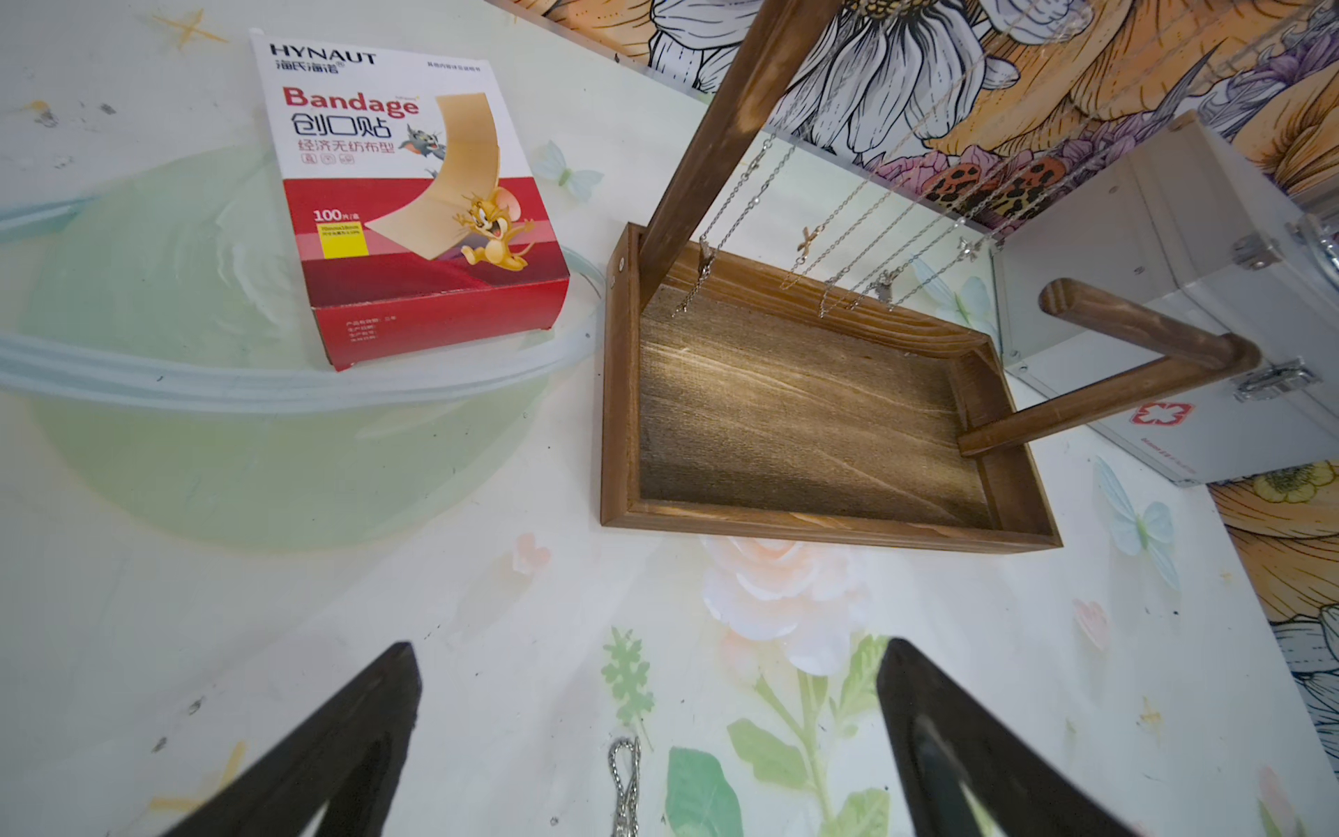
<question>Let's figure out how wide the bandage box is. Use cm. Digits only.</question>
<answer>10.3</answer>
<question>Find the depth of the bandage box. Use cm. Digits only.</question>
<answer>20.2</answer>
